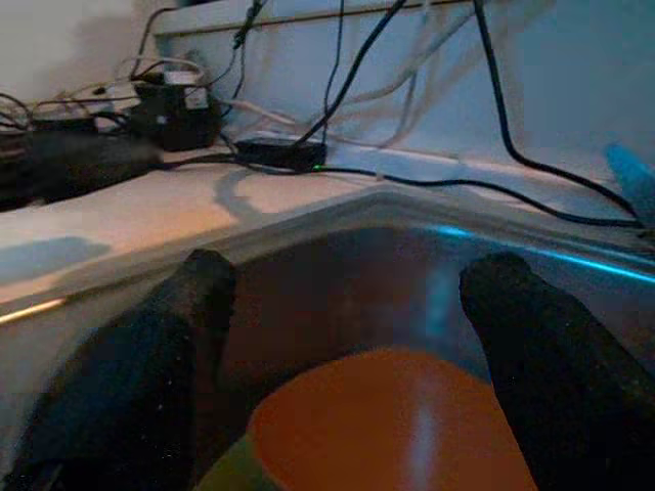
Query: Given the point at [429, 190] and the point at [577, 131], return the one closer to the camera.
Result: point at [577, 131]
Query: nearer the camera? the point at [202, 310] or the point at [362, 102]
Result: point at [202, 310]
Query: How far does the camera sit from the point at [312, 226]? (in cm) Just the number.
Result: 37.4
Query: Does the camera see the point at [29, 270] at a greater distance than the point at [276, 116]?
Result: No.
